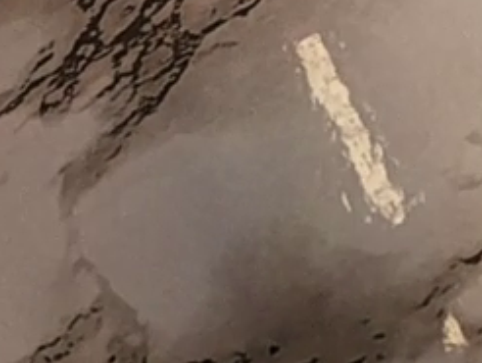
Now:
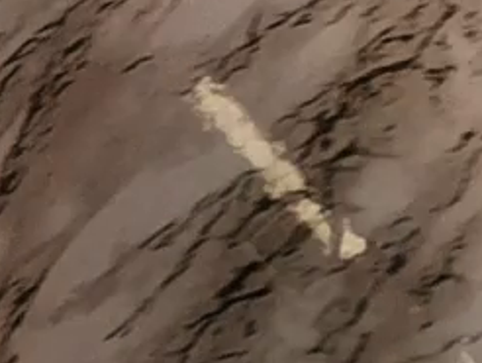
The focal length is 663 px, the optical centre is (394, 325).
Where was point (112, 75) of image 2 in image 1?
out of view
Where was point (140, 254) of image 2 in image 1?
out of view
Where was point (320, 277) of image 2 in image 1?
out of view
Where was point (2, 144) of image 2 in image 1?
out of view
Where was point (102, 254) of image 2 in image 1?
out of view
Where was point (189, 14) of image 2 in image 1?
out of view
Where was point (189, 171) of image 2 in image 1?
out of view
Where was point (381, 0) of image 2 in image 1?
out of view
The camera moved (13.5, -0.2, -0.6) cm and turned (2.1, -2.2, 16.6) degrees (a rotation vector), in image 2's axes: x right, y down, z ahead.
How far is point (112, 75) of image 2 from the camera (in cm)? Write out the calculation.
Same point in image 1: out of view, so can't triangulate
Depth ≈ 9.6 cm
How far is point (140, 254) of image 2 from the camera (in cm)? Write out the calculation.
Same point in image 1: out of view, so can't triangulate
Depth ≈ 9.7 cm
